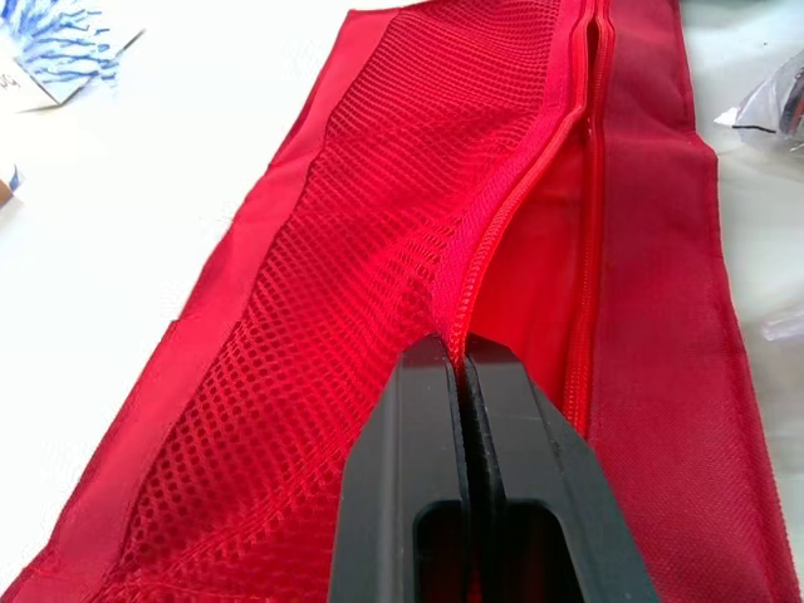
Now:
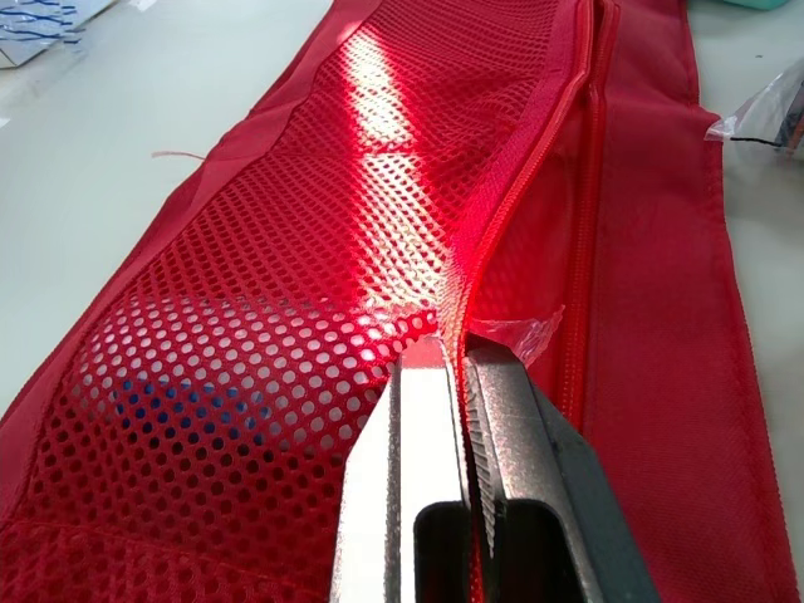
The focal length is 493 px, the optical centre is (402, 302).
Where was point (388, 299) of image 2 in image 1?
hidden
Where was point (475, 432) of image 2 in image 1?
on the gripper
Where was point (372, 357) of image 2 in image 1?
hidden
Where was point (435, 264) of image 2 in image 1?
hidden
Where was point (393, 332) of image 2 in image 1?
hidden
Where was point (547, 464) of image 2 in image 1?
on the gripper
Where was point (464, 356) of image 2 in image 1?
on the gripper
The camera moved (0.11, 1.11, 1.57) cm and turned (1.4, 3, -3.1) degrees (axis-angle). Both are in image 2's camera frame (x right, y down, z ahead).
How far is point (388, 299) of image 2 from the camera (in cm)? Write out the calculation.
Match in image 1: hidden, so can't triangulate
Depth by eye ~ 11.8 cm
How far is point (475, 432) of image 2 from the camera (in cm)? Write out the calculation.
Match in image 1: it moves with the camera, so can't triangulate
Depth by eye ~ 6.8 cm
